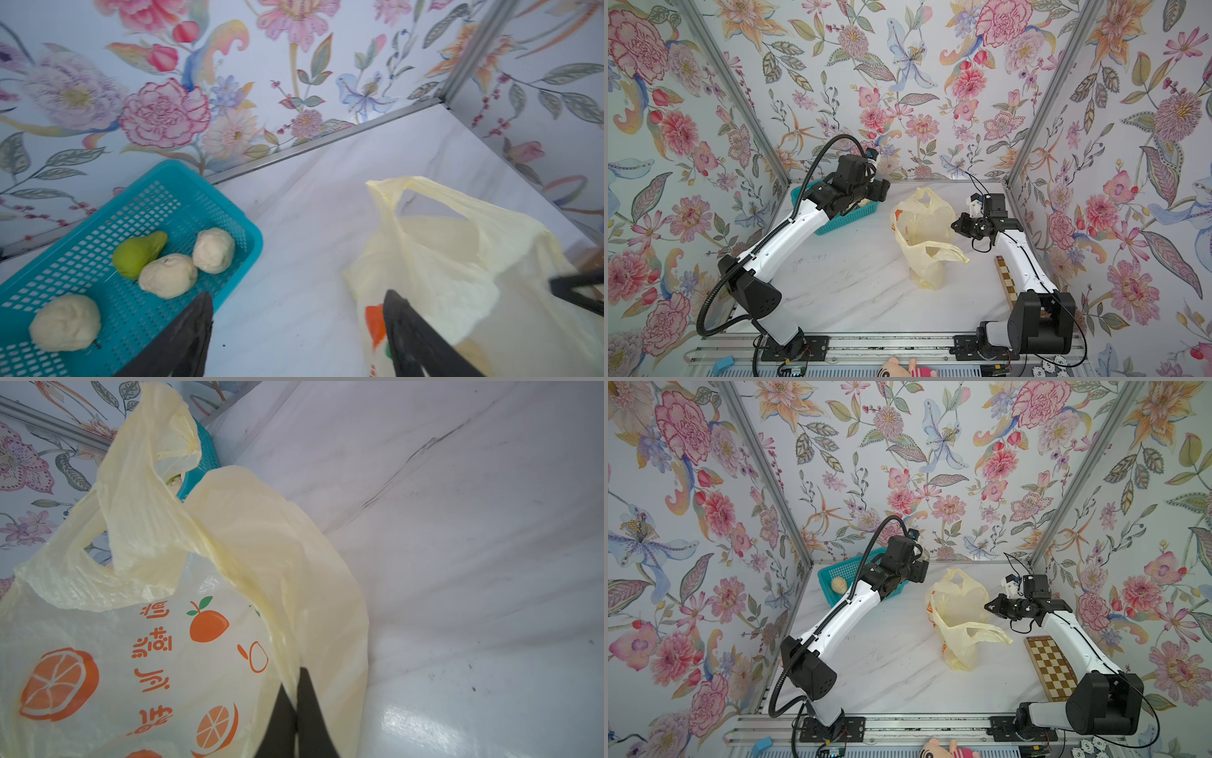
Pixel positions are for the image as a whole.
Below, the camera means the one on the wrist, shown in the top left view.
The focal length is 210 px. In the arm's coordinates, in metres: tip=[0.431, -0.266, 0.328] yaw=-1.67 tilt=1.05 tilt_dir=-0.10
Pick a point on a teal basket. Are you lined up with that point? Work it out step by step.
Teal basket: at (209, 195)
Spot straight below the gripper: (299, 323)
Error right in the image ≈ -0.155 m
Error up in the image ≈ 0.175 m
Image right, in the arm's axes = (cos(yaw), sin(yaw)) = (cos(-1.67), sin(-1.67)) = (-0.099, -0.995)
Image up, in the arm's axes = (-sin(yaw), cos(yaw)) = (0.995, -0.099)
Move = error right × image right + error up × image up = -0.155 × (-0.099, -0.995) + 0.175 × (0.995, -0.099) = (0.189, 0.137) m
New position = tip + move = (0.431, -0.266) + (0.189, 0.137) = (0.620, -0.129) m
Distance to move = √(0.189² + 0.137²) = 0.233 m
Lined up (within 0.02 m)? 0.233 ≥ 0.02, so no
